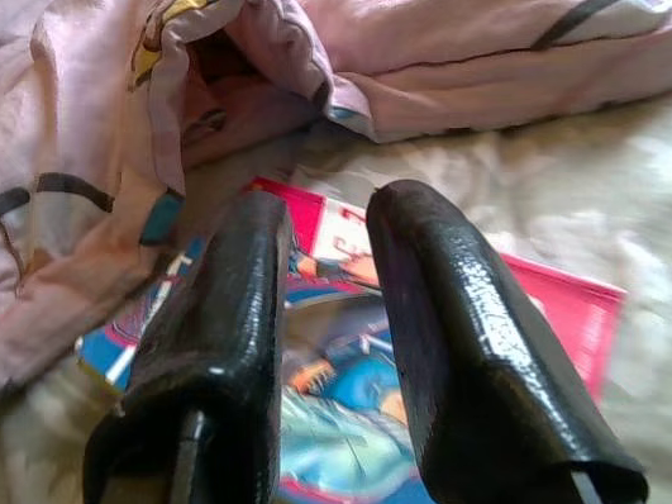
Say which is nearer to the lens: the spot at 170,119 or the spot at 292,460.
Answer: The spot at 292,460.
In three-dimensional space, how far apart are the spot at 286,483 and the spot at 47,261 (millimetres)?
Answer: 181 mm.
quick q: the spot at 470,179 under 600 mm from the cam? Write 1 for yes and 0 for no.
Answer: 1
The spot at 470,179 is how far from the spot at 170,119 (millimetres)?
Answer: 174 mm.
